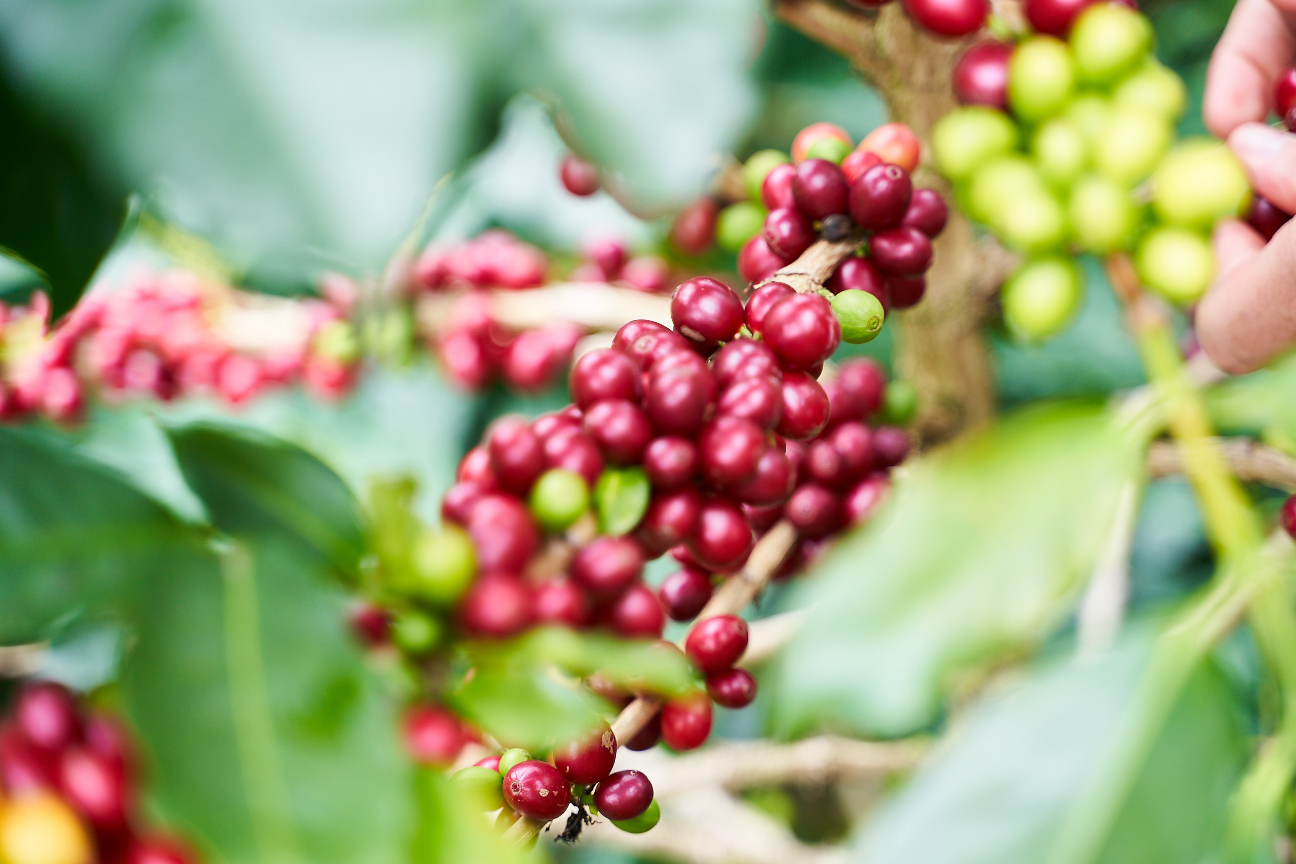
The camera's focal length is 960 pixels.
**Work out how far the broad green leaf at pixel x=953, y=571 is from the camera's viewpoint. I need it in centimeters.**
17

**How far away does the green coffee cherry at pixel x=971, y=140 sit from the point where this was shot in centimeters?**
21

**Report the depth value at the point at x=14, y=204. I need it in centimeters.**
14

**Which one is deeper in the image, the point at x=351, y=540 or the point at x=538, y=62?**
point at x=351, y=540

**How far back from the lens is the point at x=1076, y=497 in centimeters?**
18

